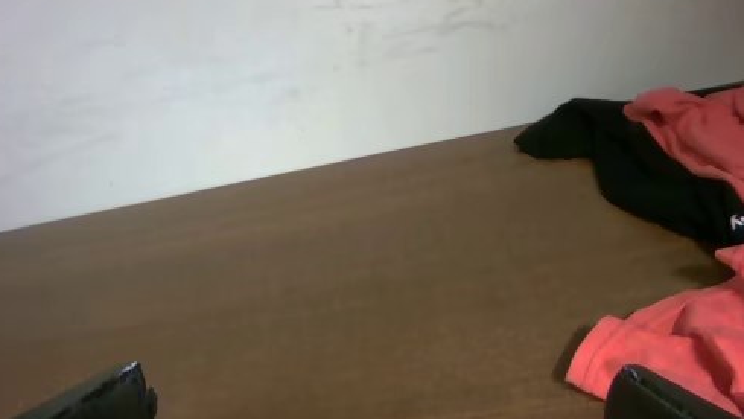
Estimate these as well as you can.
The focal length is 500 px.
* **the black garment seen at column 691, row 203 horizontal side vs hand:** Right
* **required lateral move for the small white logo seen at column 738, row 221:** Right
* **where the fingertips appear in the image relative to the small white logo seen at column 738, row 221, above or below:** Below
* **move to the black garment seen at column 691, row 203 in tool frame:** Right: 24.0cm; down: 8.3cm; forward: 27.4cm
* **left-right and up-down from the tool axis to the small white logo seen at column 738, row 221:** Right: 24.3cm; down: 7.5cm
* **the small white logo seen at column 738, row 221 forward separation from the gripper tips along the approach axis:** 22.7cm
